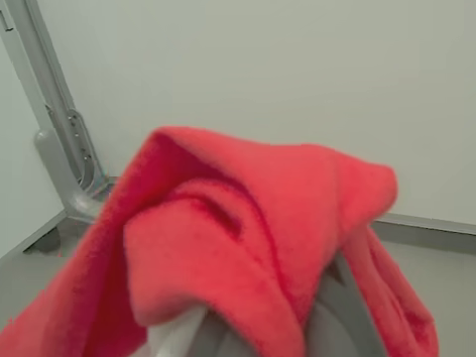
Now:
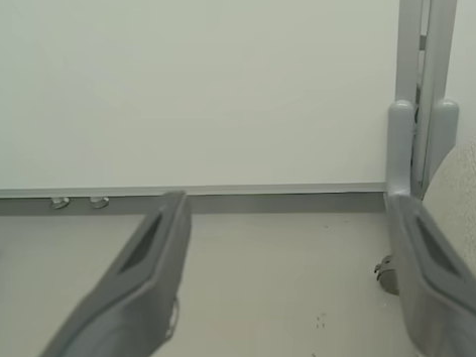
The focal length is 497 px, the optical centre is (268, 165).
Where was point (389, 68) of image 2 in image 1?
out of view
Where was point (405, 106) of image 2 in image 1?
out of view
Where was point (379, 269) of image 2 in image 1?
out of view
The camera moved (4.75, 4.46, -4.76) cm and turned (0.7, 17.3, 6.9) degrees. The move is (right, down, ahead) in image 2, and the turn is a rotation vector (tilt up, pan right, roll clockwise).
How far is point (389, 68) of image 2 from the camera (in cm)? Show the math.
Same point in image 1: out of view, so can't triangulate
Depth by eye ≈ 76.5 cm
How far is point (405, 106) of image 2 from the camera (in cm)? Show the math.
Same point in image 1: out of view, so can't triangulate
Depth by eye ≈ 78.3 cm
